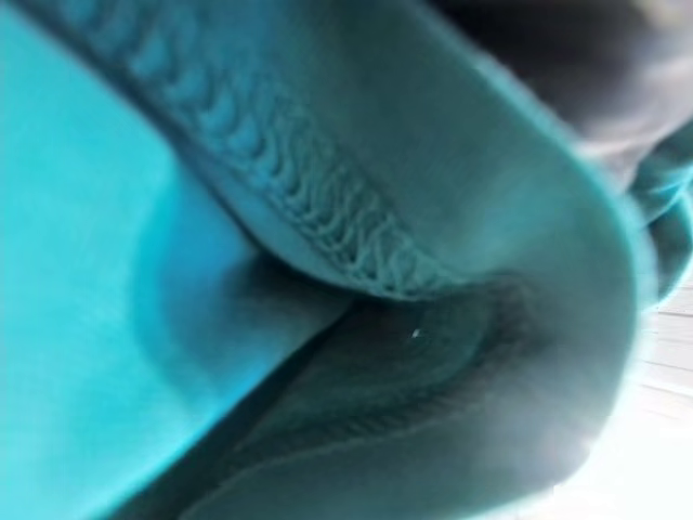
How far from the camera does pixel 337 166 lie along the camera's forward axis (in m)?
0.062

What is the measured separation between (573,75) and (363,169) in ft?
0.148

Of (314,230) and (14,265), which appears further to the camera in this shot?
(314,230)

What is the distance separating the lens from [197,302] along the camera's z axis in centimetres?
6.9

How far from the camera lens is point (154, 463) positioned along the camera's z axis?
0.062m

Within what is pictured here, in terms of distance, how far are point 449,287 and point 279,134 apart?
1.76 inches

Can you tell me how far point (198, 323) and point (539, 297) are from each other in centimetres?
6.7

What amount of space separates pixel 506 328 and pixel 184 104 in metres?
0.072

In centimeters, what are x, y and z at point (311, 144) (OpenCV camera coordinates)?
(-0.7, -2.5, 6.1)

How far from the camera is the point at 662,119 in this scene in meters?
0.071

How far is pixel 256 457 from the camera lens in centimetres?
6.6

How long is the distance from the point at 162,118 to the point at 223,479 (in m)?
0.066

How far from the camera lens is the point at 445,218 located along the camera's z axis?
0.062 metres

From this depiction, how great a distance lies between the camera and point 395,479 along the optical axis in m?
0.060

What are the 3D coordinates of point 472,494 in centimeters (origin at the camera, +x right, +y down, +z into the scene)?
(2.1, 3.7, 5.8)

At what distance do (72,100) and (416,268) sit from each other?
0.062 meters

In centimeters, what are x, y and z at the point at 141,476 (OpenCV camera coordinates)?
(-3.8, 3.5, 6.1)

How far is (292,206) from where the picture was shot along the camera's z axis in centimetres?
6.4

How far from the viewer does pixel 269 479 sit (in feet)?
0.206
